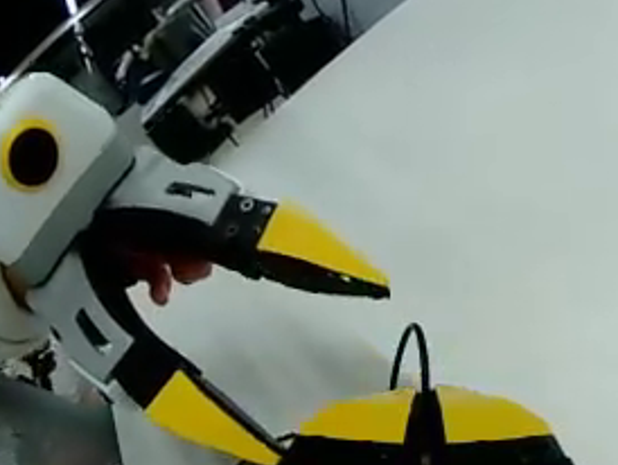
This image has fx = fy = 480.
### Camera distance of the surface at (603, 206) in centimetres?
18.2 centimetres from the camera.

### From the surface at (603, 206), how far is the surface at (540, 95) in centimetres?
Roughly 11.9 centimetres in a straight line.

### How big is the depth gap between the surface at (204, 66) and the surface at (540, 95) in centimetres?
Around 40.1 centimetres deeper.

